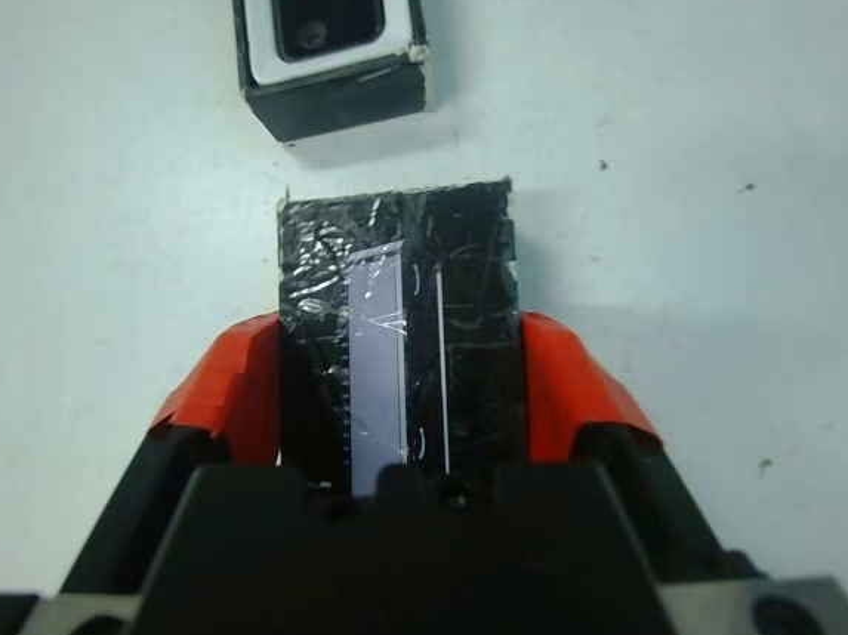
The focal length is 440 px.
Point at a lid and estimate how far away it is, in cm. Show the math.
Pixel: (397, 277)
Edge pixels: (282, 349), (521, 330)
Apparent span = √((521 − 282)² + (349 − 330)²) = 240 px
Actual span ≈ 5.7 cm
Depth = focal length × actual span ÷ apparent span = 440 × 5.7 ÷ 240 = 10.4 cm
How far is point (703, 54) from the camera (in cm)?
11.6
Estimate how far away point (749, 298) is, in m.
0.111
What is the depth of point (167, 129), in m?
0.147
